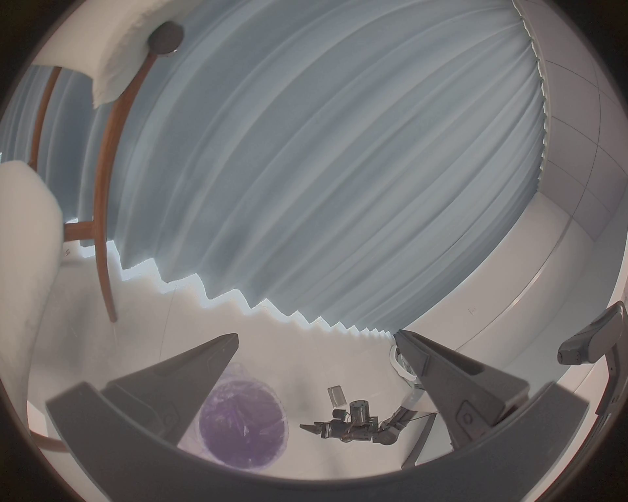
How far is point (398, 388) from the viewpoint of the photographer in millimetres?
1162

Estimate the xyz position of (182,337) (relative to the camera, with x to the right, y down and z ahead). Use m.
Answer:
(-0.474, 0.310, 0.470)

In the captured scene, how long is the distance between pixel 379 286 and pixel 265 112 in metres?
1.025

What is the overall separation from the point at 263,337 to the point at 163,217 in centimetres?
66.2

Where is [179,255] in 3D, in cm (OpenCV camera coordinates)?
(-45.6, 1.5, 48.2)

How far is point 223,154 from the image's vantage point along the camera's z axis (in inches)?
13.74

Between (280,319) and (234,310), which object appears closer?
(234,310)

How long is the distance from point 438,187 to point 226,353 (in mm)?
882

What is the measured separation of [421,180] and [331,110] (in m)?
0.447

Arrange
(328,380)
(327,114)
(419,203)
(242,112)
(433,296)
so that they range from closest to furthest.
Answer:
1. (242,112)
2. (327,114)
3. (419,203)
4. (328,380)
5. (433,296)

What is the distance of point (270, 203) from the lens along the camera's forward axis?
19.47 inches

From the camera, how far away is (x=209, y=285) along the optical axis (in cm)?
62.5

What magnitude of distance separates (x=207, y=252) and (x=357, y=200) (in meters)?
0.604

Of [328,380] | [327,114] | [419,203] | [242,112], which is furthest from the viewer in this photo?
[328,380]

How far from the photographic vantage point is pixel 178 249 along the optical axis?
0.462 m

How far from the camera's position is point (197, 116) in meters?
0.297

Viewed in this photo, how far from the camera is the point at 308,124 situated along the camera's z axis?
43.5cm

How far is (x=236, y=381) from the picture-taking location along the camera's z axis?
12.81 inches

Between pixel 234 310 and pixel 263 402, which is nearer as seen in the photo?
pixel 263 402

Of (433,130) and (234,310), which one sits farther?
(234,310)

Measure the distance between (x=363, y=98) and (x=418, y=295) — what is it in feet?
4.771

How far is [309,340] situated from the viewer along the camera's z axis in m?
0.945

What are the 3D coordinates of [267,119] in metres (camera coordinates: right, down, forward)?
(-0.113, -0.322, 0.340)
